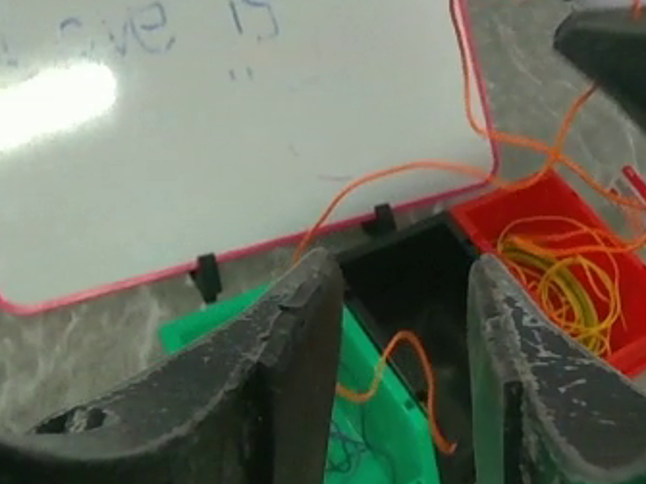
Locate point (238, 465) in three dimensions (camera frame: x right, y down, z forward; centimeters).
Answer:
(-0.7, 1.9, 7.5)

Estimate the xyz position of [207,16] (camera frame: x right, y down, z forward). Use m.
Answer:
(-0.088, -0.176, 0.651)

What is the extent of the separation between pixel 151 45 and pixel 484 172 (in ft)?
0.984

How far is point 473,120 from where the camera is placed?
2.377 feet

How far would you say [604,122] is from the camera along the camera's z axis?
878 mm

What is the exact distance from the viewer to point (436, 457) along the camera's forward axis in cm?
55.9

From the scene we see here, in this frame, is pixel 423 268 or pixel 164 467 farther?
pixel 423 268

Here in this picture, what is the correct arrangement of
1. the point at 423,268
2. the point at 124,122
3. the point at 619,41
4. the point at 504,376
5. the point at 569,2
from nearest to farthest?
the point at 504,376 → the point at 619,41 → the point at 124,122 → the point at 423,268 → the point at 569,2

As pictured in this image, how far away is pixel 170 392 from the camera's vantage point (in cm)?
8.8

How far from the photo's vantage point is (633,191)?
772mm

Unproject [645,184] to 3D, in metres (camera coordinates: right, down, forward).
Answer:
(0.335, -0.059, 0.830)

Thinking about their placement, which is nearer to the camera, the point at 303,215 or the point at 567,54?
the point at 567,54

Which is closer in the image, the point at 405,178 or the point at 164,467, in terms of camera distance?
the point at 164,467

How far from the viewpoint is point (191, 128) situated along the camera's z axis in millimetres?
650

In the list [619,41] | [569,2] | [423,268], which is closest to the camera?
[619,41]

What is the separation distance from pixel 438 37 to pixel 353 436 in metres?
0.341

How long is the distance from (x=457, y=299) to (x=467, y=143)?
14.4 cm

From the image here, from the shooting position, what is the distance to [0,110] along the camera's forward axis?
2.005 feet

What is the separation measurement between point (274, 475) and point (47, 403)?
0.549 m

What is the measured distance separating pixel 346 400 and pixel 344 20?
1.003 feet

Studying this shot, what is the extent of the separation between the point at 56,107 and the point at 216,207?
5.33 inches

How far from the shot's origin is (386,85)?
697 millimetres

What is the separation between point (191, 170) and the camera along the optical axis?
0.652 metres
